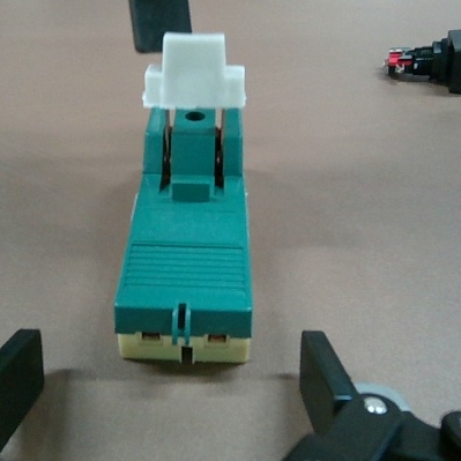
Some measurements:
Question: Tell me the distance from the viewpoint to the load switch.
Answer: Approximately 15.4 cm.

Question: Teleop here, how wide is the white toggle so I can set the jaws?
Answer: Something like 4.0 cm.

